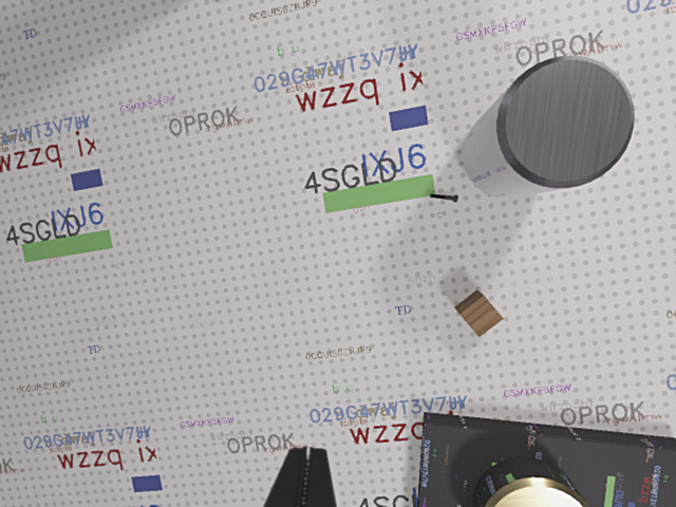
the block at x=479, y=313 vs pixel x=219, y=419 closest: block at x=479, y=313
the bolt at x=445, y=196 z distance from camera (cm): 33.2
farthest of the can at x=550, y=129 and pixel x=319, y=353: pixel x=319, y=353
distance the bolt at x=445, y=196 to the can at x=550, y=129 (cm): 11.7
depth of pixel x=27, y=26 (cm): 37.0
pixel x=334, y=305 observed depth (cm): 35.7
pixel x=303, y=76 depth estimate (cm): 34.3
camera range to pixel x=450, y=233 (cm): 33.9
